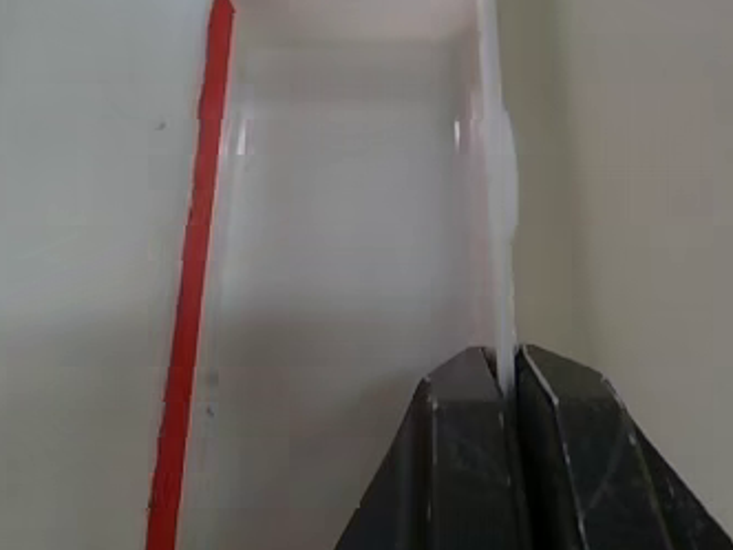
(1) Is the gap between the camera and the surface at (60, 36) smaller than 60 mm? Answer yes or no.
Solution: no
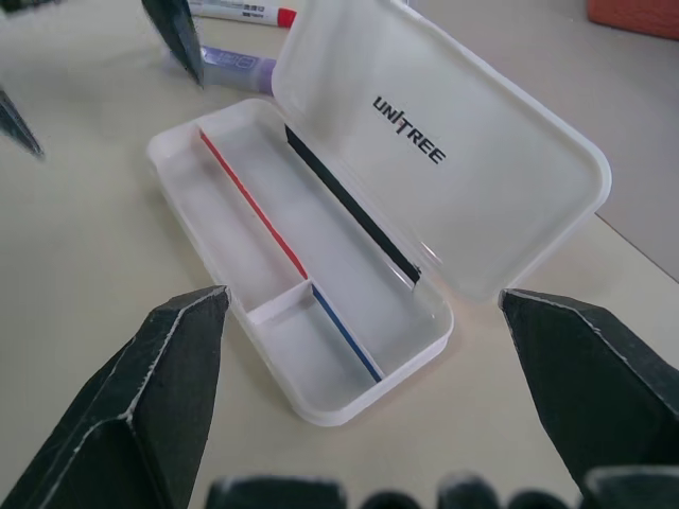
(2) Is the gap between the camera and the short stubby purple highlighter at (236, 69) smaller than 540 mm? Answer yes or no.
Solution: yes
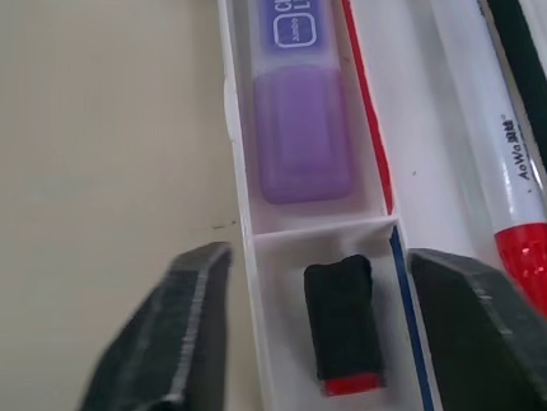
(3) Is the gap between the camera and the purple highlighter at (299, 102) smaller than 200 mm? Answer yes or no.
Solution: yes
